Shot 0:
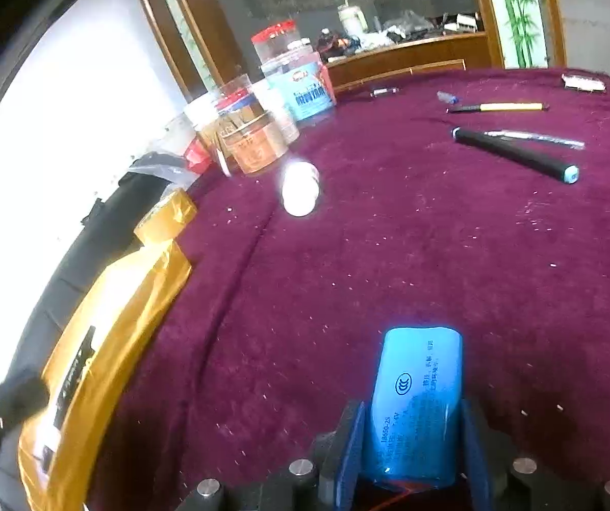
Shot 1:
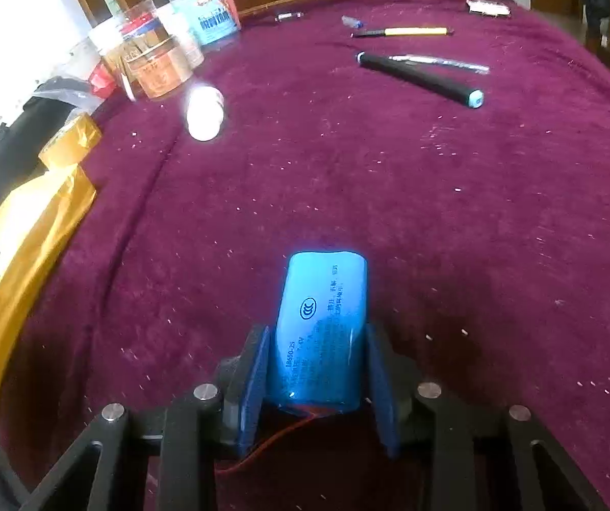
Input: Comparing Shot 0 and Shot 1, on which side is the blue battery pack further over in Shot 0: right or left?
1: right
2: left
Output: 1
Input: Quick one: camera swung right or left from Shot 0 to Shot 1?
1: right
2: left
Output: 1
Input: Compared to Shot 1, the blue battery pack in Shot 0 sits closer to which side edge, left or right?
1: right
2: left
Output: 1
